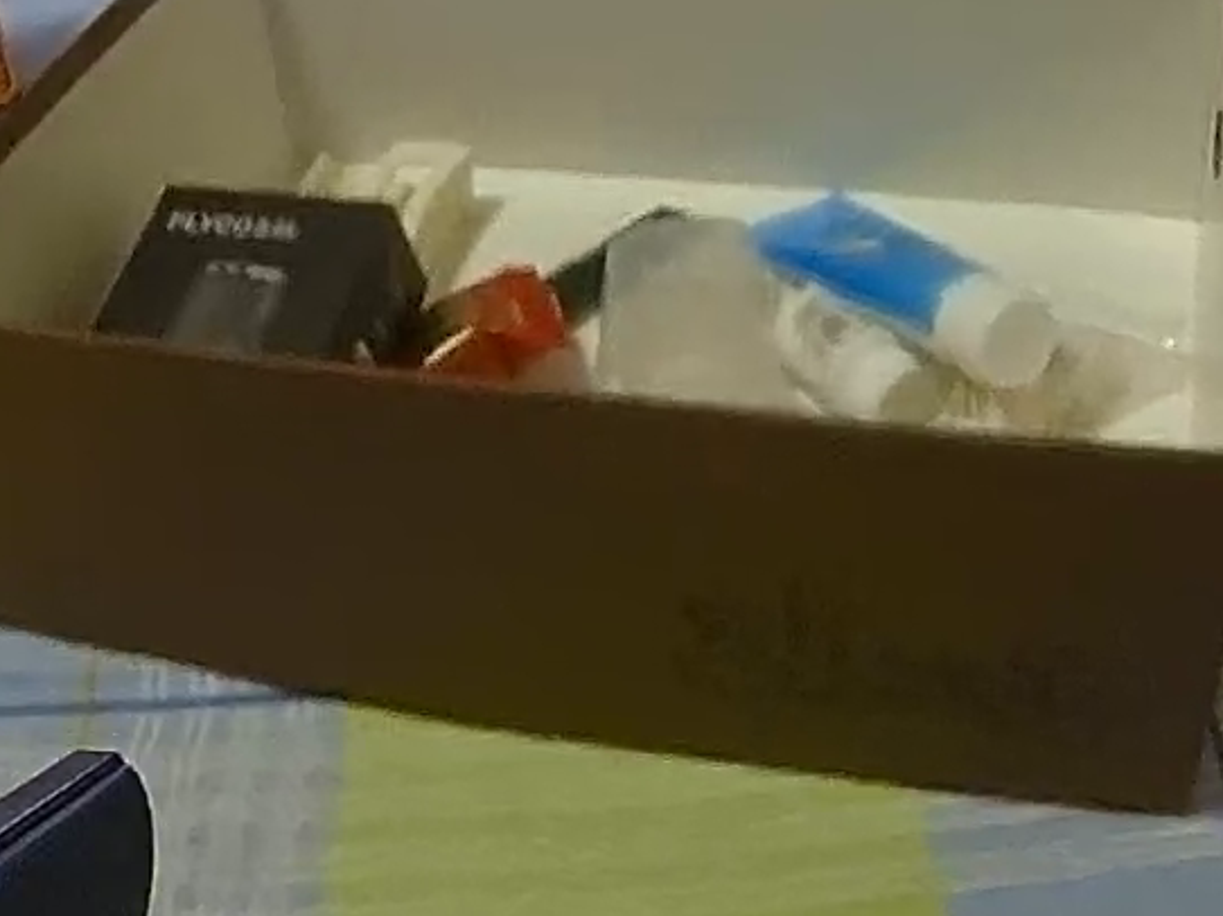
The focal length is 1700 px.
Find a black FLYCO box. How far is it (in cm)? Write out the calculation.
Pixel: (269, 265)
Edges: (126, 261), (425, 291)
Span in pixels = √((425 − 126)² + (291 − 261)²) = 301 px
Actual span ≈ 8.6 cm
Distance = focal length × actual span / span in pixels = 1700 × 8.6 / 301 = 48.6 cm
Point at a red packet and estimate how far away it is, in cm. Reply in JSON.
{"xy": [502, 321], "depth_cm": 48.2}
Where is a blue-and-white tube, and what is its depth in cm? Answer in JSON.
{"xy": [899, 271], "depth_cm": 48.4}
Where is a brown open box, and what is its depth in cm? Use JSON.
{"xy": [576, 587], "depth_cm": 36.3}
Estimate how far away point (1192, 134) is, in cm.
51.4
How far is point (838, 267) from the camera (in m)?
0.50
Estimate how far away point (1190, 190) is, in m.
0.53
